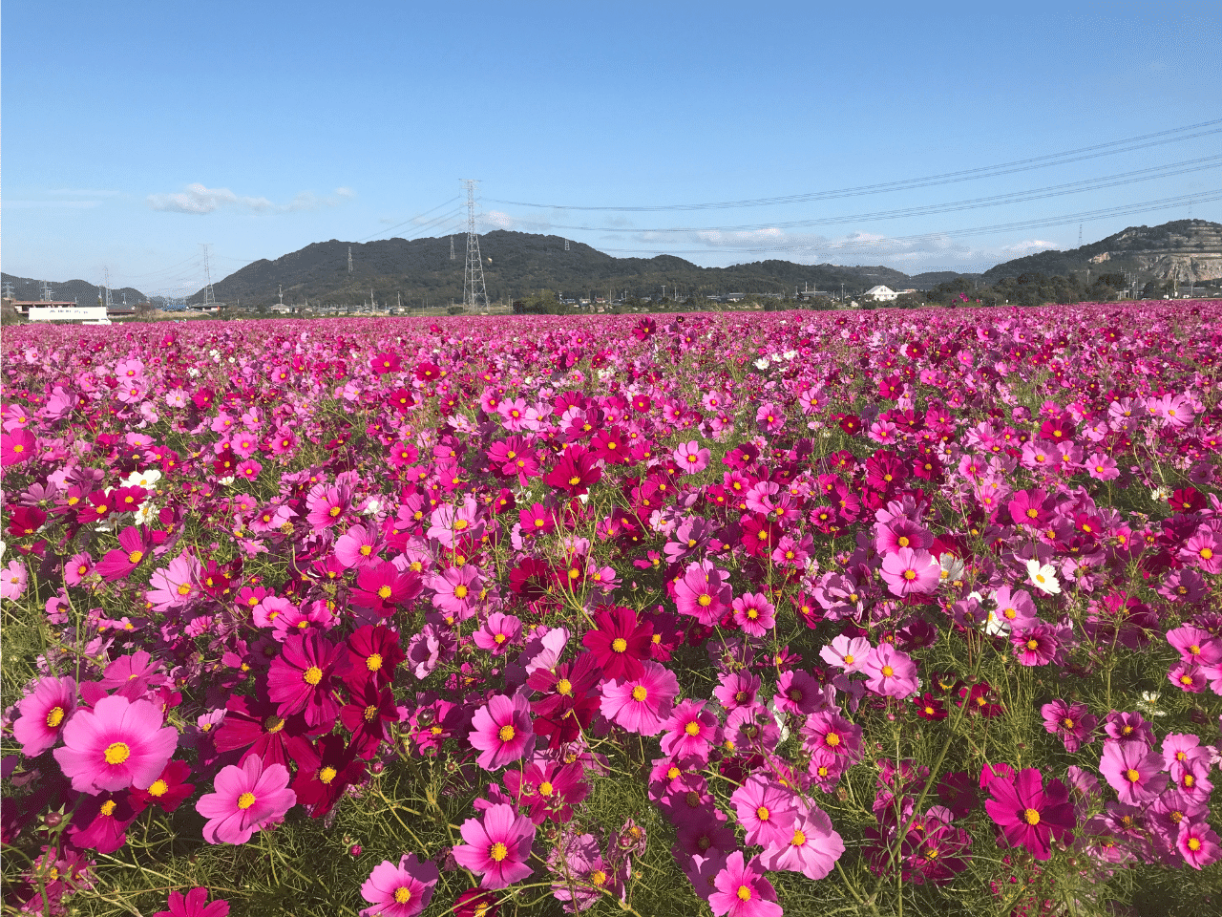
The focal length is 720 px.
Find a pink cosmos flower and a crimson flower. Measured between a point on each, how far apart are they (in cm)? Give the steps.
Pink cosmos flower: pixel (115, 746), depth ≈ 47.8 cm
Crimson flower: pixel (1030, 811), depth ≈ 48.5 cm
Gap across the image ≈ 61.4 cm
Depth gap = 48.5 − 47.8 = 0.7 cm
Total distance = √(gap across the image² + depth gap²) = √(61.4² + 0.7²) = 61.4 cm
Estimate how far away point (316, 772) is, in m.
0.48
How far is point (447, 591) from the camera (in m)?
0.50
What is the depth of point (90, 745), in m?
0.48
